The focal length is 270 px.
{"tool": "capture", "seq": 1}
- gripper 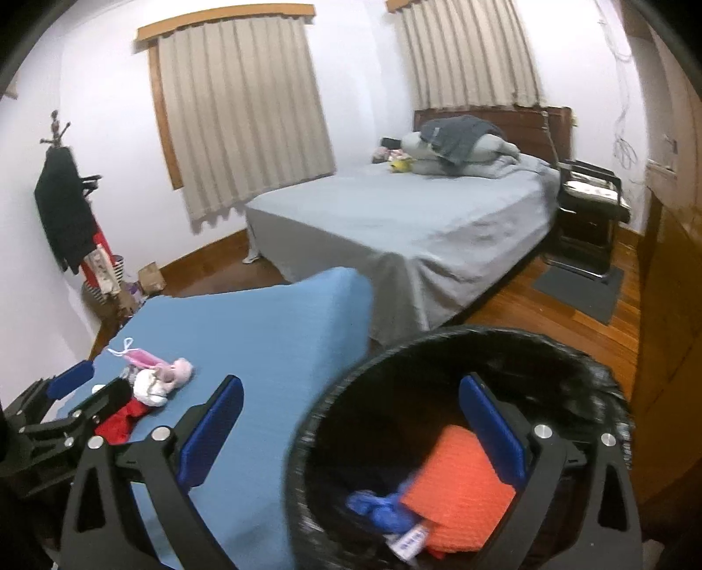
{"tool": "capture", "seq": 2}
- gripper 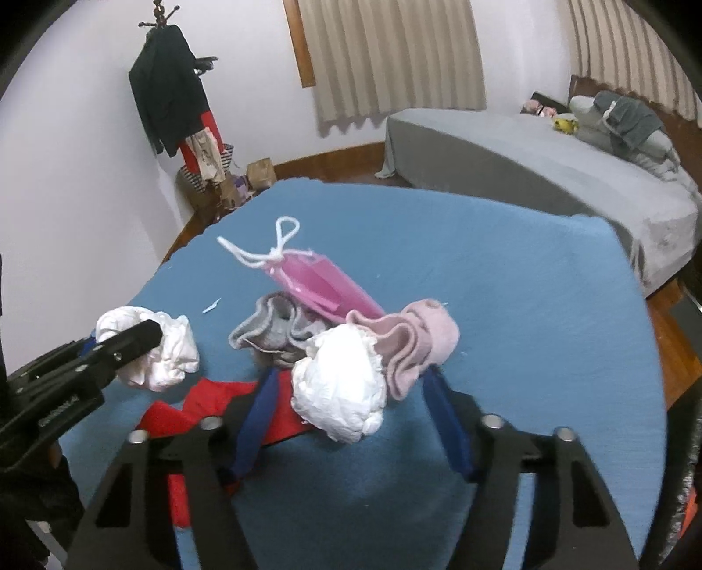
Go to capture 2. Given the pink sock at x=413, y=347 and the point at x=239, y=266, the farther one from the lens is the point at x=239, y=266.
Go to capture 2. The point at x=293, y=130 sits 191.1 centimeters from the camera.
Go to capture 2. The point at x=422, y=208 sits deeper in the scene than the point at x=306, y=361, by 18.9 centimeters.
